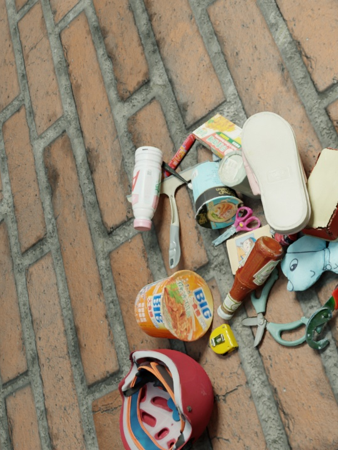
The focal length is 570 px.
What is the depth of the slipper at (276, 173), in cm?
109.5
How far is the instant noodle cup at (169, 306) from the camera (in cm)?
123.9
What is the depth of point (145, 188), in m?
1.321
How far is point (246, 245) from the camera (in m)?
1.205
